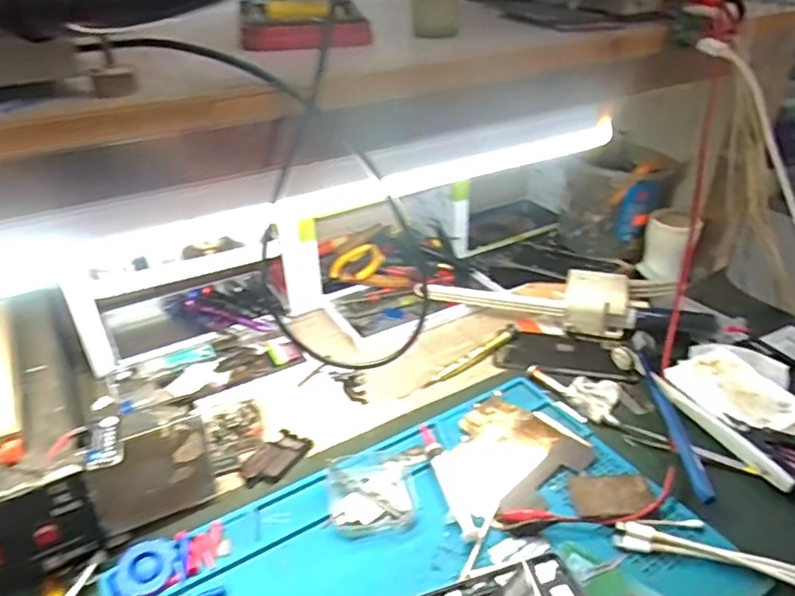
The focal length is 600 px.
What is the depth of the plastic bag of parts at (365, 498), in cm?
45.8
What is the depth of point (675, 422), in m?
0.501
